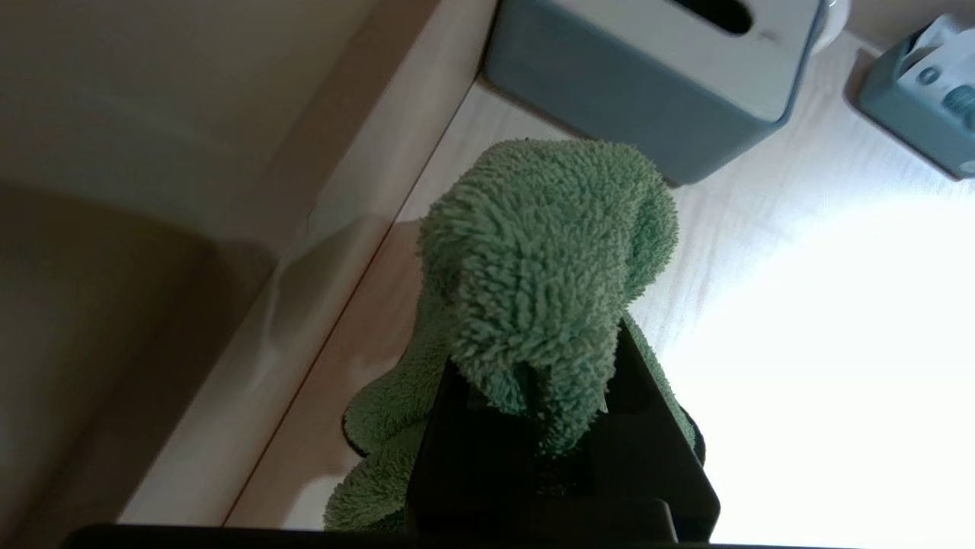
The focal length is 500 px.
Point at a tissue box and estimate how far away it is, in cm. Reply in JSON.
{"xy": [661, 75], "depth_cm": 25.2}
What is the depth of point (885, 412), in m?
0.339
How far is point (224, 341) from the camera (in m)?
0.123
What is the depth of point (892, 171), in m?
0.387
